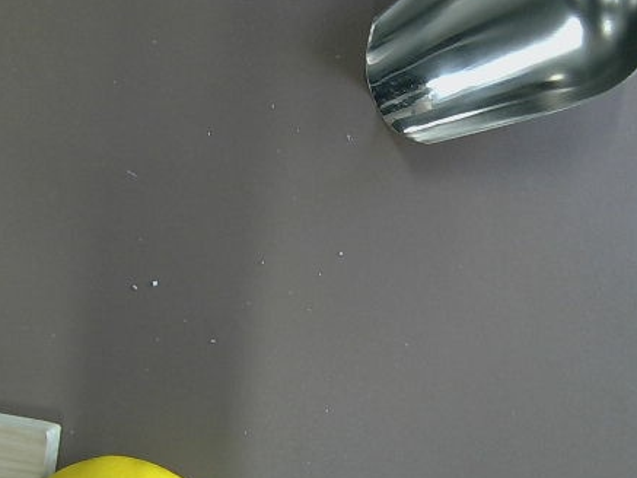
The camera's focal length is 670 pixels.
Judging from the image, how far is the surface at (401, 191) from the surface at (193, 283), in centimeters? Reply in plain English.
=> The actual distance between the surface at (401, 191) and the surface at (193, 283) is close to 12.5 centimeters.
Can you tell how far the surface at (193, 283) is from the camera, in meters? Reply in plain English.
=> The estimated depth of the surface at (193, 283) from the camera is 0.372 meters.
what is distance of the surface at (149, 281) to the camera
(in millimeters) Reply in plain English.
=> From where the picture was taken, the surface at (149, 281) is about 373 millimeters away.
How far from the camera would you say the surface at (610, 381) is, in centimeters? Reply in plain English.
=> In camera coordinates, the surface at (610, 381) has a depth of 36.5 centimeters.
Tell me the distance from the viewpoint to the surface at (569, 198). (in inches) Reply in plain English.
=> The depth of the surface at (569, 198) is 14.3 inches.
